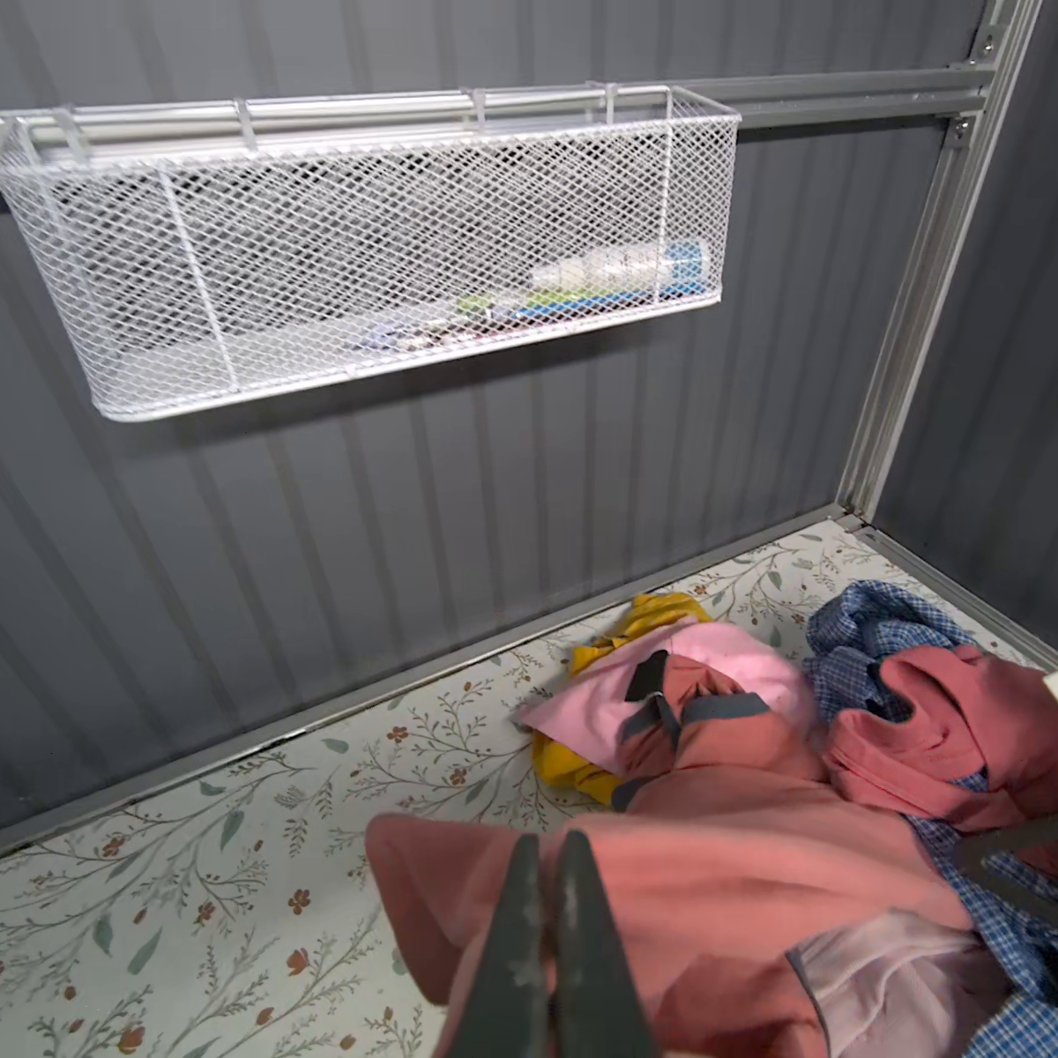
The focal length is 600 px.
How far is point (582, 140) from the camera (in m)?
0.323
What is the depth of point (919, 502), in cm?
77.7
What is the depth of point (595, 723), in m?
0.499
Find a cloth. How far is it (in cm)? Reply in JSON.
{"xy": [875, 622], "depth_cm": 45.3}
